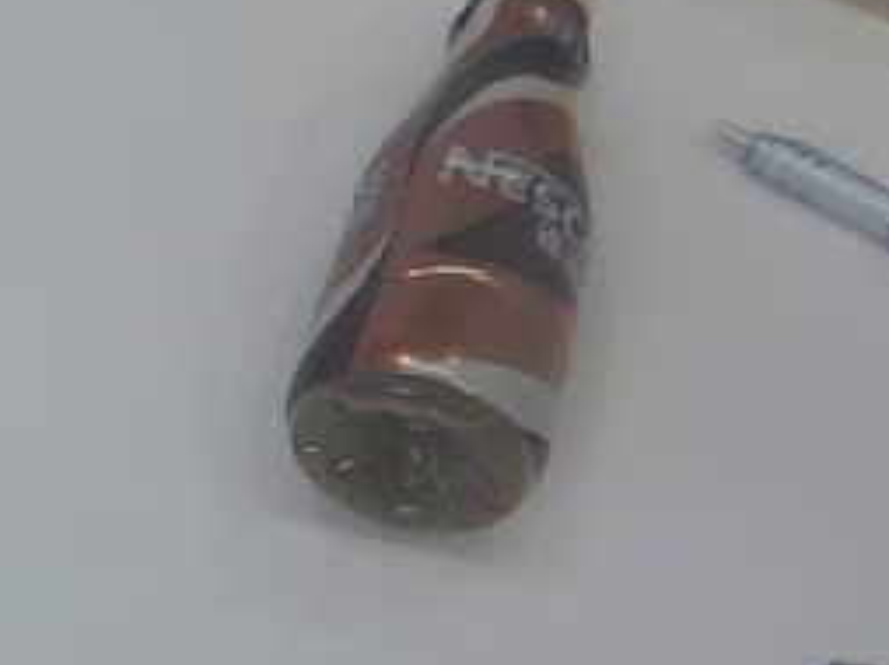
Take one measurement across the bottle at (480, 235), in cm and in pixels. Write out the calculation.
Real size: about 5.3 cm
Edge pixels: (358, 195), (577, 268)
Size in pixels = sqrt((577 - 358)^2 + (268 - 195)^2) = 231 px
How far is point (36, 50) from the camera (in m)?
0.488
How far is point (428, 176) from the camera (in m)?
0.386
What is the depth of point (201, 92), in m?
0.479
